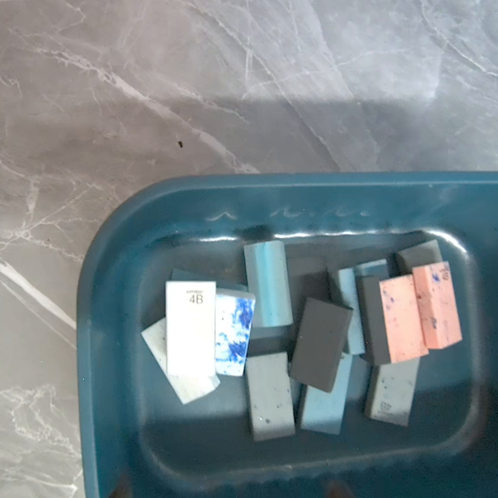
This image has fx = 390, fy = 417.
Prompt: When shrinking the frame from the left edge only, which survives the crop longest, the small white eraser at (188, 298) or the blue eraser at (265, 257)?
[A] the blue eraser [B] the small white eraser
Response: A

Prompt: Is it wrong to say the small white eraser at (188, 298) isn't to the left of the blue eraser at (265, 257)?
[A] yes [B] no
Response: A

